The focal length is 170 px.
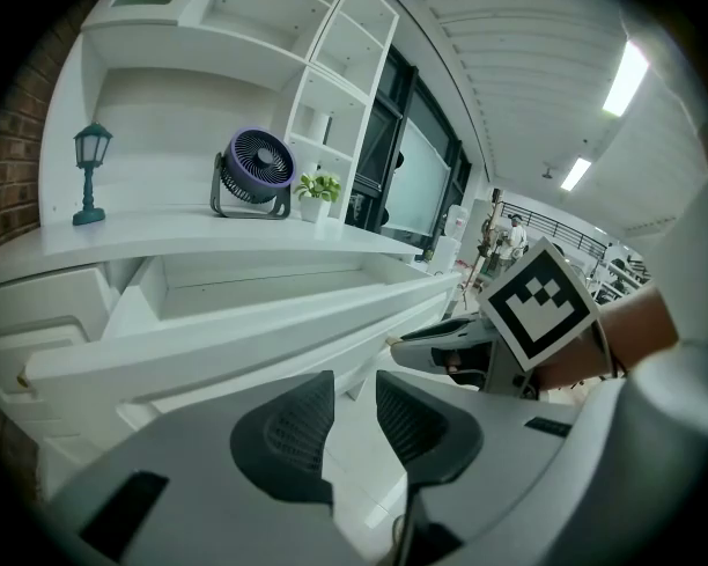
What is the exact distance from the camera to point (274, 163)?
318 millimetres

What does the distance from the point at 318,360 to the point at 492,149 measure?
14.463 feet

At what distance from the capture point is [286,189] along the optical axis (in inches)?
14.95

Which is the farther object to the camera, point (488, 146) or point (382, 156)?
point (488, 146)

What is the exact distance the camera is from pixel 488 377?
10.7cm

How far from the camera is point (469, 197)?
10.061 feet

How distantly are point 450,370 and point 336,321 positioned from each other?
117 millimetres

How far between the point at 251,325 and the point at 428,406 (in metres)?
0.11

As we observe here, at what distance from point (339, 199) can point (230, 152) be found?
1.559 ft

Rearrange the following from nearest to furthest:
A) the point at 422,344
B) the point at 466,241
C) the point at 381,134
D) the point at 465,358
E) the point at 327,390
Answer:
the point at 327,390 → the point at 465,358 → the point at 422,344 → the point at 381,134 → the point at 466,241

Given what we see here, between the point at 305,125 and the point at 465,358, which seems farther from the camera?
the point at 305,125

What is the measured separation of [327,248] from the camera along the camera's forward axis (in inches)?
10.30

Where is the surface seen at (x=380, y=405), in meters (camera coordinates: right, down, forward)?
(0.017, 0.079, 0.099)

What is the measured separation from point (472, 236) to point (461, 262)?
0.58 meters

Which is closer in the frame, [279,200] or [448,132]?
[279,200]

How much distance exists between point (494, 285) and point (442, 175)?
316.4 cm

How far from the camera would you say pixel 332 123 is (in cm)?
64.1

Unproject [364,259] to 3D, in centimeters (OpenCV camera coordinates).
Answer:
(3.5, -7.4, 55.3)

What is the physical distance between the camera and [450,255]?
2277 mm

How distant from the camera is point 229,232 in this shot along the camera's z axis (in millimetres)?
187

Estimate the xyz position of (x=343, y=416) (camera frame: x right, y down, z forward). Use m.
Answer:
(-0.049, 0.590, 0.666)

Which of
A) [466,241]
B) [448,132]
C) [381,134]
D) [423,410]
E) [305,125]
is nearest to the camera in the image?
[423,410]

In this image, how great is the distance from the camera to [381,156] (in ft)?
4.87
